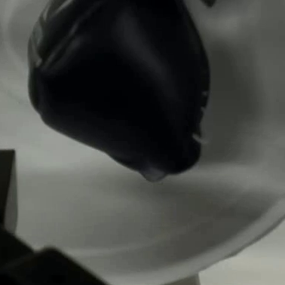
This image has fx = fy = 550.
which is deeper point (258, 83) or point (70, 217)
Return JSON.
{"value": "point (70, 217)"}
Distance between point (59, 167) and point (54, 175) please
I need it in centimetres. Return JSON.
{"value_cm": 0.3}
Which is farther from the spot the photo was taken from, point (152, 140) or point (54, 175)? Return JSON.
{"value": "point (54, 175)"}
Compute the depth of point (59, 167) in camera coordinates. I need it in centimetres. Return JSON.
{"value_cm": 21.6}
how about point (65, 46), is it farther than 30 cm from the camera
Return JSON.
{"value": false}
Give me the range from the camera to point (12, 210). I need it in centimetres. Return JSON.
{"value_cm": 13.9}
